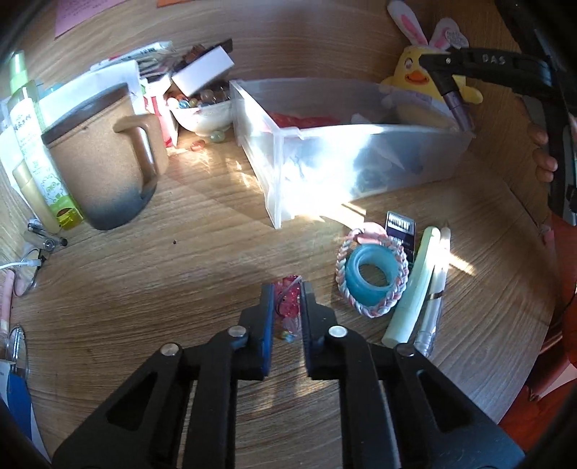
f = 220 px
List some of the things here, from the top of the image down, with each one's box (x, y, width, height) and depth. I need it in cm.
1. clear plastic bin: [230, 78, 242, 151]; 13.8 cm
2. white bowl: [171, 100, 62, 36]; 23.0 cm
3. clear pen: [414, 227, 37, 130]; 10.6 cm
4. braided bracelet: [335, 228, 74, 90]; 11.7 cm
5. blue tape roll: [345, 244, 54, 63]; 14.1 cm

